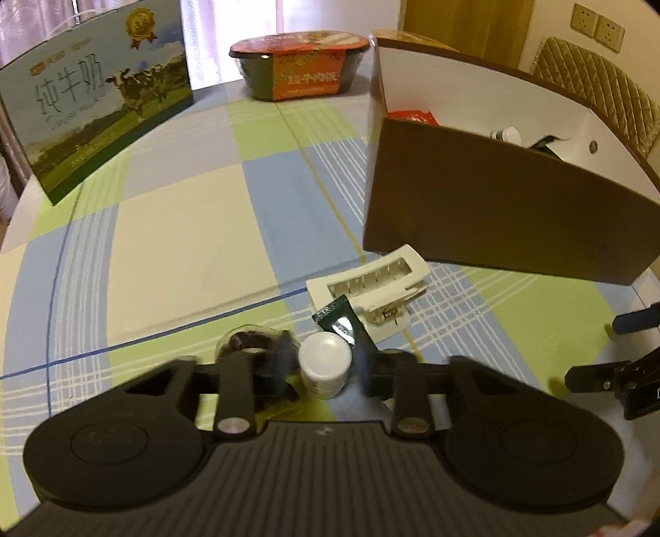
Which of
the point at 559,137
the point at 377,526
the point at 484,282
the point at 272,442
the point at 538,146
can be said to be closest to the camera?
the point at 377,526

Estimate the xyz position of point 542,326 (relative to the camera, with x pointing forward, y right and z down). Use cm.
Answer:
(20.8, 18.3, 5.3)

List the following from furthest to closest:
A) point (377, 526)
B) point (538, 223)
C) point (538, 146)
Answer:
1. point (538, 146)
2. point (538, 223)
3. point (377, 526)

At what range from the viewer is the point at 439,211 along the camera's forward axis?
201 millimetres

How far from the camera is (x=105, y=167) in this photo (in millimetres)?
321

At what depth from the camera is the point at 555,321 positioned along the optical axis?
0.689 ft

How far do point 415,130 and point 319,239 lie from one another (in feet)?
0.41

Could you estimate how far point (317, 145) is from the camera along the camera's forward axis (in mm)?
340

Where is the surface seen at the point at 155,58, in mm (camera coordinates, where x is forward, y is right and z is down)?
(305, -231, -280)

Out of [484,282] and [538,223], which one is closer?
[538,223]

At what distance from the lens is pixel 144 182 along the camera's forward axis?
11.79 inches

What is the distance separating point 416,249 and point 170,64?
0.41m

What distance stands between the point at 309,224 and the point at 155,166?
0.698ft

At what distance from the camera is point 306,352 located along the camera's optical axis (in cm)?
14.7

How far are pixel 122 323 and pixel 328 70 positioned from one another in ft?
1.33

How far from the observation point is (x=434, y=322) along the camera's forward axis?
0.21 metres

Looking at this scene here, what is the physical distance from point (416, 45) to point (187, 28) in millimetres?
1109

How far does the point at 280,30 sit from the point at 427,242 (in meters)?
1.29

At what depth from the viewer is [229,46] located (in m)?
1.01

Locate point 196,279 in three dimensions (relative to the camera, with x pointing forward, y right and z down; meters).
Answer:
(0.229, -0.101, 0.012)

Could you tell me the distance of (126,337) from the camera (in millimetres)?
195

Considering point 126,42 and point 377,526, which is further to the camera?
point 126,42

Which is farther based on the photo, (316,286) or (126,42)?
(126,42)
